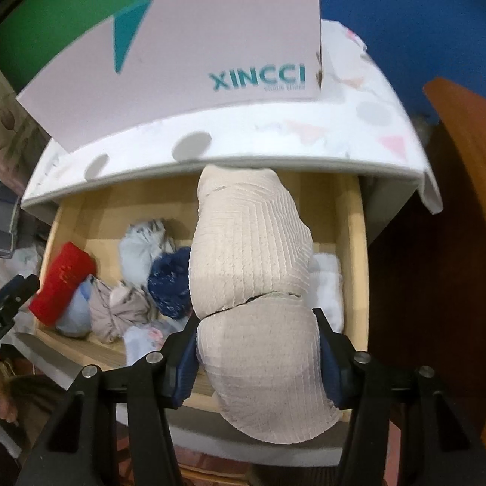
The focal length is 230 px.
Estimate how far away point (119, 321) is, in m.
0.221
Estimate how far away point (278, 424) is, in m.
0.080
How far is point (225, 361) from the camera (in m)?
0.081
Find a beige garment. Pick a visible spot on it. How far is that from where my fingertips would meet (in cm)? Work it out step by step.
Where the fingertips would meet: at (259, 318), depth ≈ 12.9 cm
Beige garment: at (251, 269), depth ≈ 9.4 cm
Forward = object depth − fingertip depth = 9.4 − 12.9 = -3.5 cm
Right of the fingertips ≈ -0.4 cm
Down from the fingertips ≈ -3.1 cm
Straight-line distance = √(forward² + right² + down²) = √((-3.5)² + (-0.4)² + (-3.1)²) = 4.7 cm
